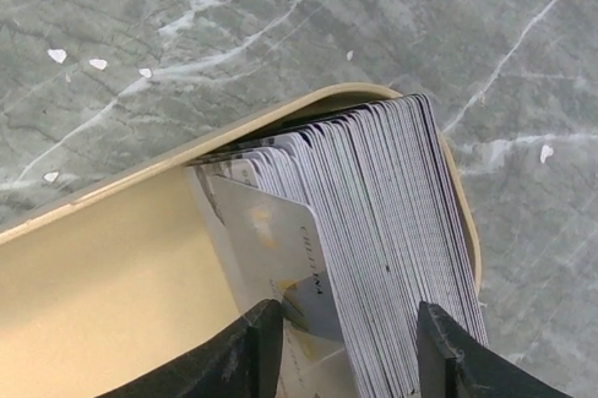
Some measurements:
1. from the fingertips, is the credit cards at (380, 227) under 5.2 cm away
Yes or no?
yes
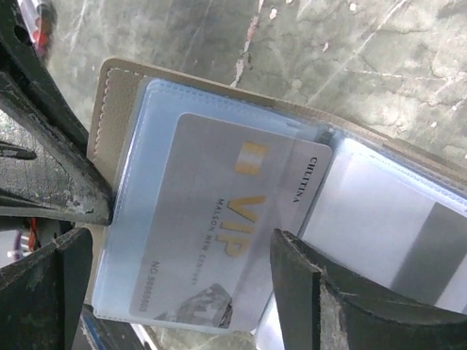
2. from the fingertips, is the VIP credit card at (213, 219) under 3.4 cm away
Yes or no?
yes
